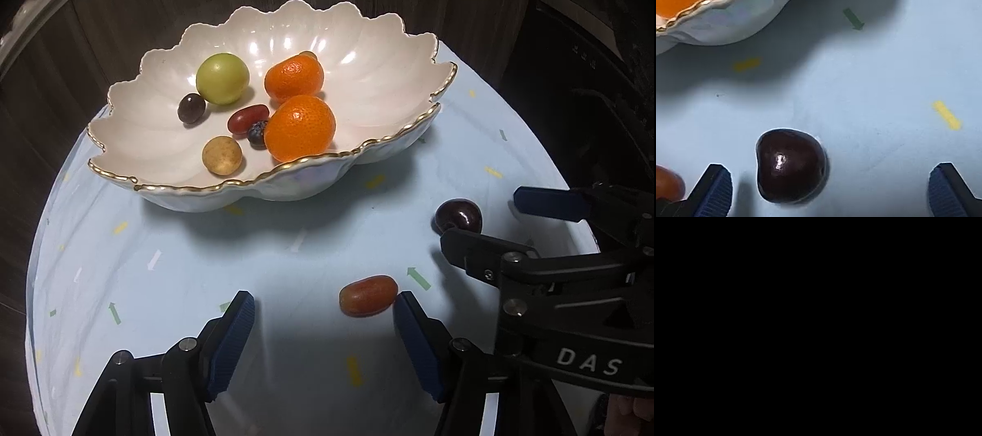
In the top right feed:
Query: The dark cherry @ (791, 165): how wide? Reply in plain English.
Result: The dark cherry @ (791, 165) has a width of 2.8 centimeters.
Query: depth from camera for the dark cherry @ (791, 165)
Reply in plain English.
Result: Along the camera's viewing axis, the dark cherry @ (791, 165) is 11.9 centimeters out.
